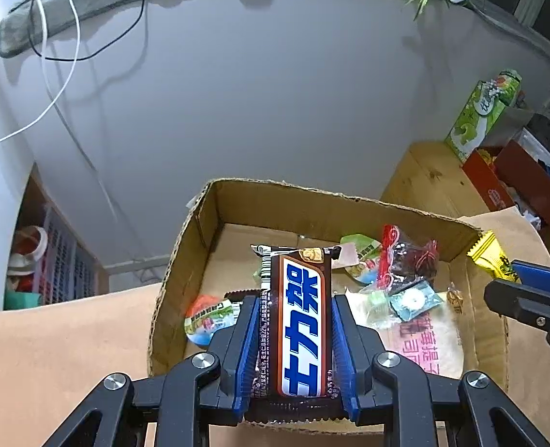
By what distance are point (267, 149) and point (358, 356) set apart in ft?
2.08

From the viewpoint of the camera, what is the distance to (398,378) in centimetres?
6.5

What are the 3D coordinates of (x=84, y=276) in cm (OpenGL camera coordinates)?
(-56.4, -15.3, -73.4)

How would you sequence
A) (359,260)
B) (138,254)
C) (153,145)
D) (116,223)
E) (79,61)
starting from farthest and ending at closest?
(138,254) > (116,223) > (153,145) > (79,61) > (359,260)

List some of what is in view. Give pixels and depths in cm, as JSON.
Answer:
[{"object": "open cardboard box", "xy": [185, 254], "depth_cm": 21.1}, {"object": "packet", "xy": [489, 257], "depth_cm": 13.1}]

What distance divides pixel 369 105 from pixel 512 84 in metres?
0.43

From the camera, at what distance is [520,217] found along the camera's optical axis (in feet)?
1.05

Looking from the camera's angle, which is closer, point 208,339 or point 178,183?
point 208,339

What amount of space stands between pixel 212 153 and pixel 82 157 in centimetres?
29.7

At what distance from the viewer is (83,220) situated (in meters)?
0.69

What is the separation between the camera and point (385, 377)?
0.07 metres

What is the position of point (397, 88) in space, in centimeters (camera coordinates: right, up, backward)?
(28.1, 31.7, -59.9)

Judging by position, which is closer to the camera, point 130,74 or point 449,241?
point 449,241

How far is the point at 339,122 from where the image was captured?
2.151ft

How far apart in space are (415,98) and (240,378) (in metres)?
0.75

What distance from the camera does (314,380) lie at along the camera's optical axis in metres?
0.09

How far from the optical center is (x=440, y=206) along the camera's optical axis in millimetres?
696

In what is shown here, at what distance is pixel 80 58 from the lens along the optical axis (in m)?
0.36
